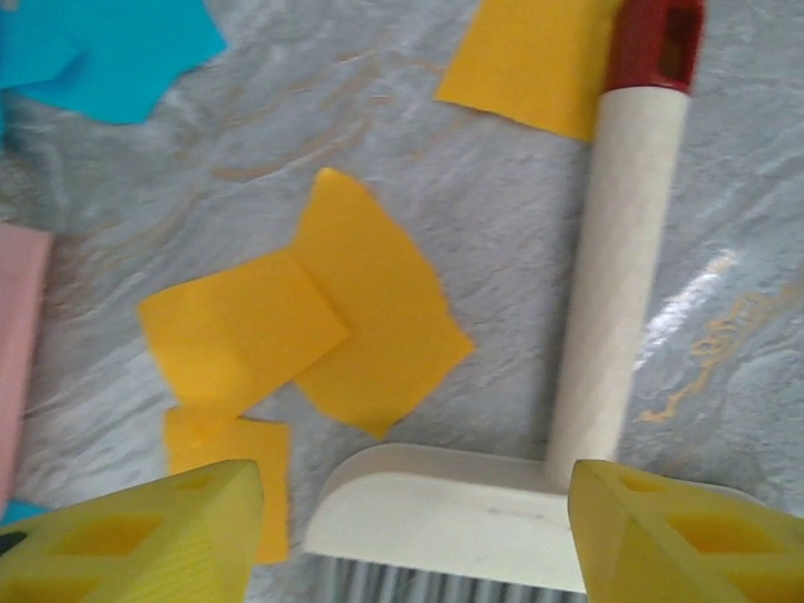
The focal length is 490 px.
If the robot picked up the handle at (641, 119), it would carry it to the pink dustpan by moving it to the left in the frame.
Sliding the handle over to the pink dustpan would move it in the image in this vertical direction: down.
